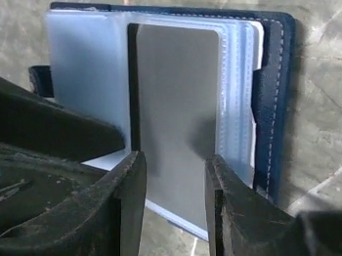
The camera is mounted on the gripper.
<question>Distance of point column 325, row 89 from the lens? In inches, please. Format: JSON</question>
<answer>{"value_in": 5.1}</answer>
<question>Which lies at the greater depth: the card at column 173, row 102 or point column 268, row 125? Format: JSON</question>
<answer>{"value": "card at column 173, row 102"}</answer>
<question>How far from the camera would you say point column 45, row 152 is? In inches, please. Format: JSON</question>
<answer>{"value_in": 8.0}</answer>
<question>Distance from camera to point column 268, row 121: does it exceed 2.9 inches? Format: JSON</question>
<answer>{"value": true}</answer>
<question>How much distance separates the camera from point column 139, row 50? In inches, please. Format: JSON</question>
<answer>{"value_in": 6.8}</answer>
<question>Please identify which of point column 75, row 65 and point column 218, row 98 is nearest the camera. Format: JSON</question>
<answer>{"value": "point column 218, row 98"}</answer>
